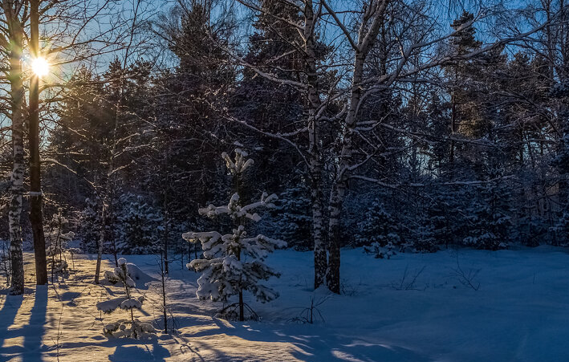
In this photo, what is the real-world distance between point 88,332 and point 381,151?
6485 millimetres

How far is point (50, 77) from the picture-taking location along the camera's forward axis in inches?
350

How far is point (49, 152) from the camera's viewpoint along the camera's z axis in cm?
952

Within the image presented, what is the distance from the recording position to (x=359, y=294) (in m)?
7.54

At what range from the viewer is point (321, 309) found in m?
6.73

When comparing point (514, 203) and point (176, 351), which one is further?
point (514, 203)

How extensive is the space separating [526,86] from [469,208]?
5512 millimetres

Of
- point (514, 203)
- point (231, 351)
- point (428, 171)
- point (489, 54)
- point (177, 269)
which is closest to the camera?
point (231, 351)

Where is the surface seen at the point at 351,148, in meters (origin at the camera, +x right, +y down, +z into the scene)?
(1.11, -0.52, 7.41)

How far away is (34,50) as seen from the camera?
8632mm

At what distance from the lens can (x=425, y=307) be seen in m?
6.51

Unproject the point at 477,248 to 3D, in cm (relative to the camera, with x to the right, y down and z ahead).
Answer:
(801, 281, 1812)

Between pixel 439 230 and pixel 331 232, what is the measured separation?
507 inches

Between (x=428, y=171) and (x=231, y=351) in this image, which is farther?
(x=428, y=171)

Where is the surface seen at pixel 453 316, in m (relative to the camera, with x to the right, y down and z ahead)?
(2.24, 1.80, 5.75)

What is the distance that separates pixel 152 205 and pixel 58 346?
1503 cm

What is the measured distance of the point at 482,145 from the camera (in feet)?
21.8

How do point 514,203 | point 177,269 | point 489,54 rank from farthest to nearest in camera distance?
point 514,203
point 177,269
point 489,54

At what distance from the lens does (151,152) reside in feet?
65.2

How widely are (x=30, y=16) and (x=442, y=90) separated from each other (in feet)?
25.1

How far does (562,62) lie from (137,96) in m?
16.6

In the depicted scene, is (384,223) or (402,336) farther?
(384,223)

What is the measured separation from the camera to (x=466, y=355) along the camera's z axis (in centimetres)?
436
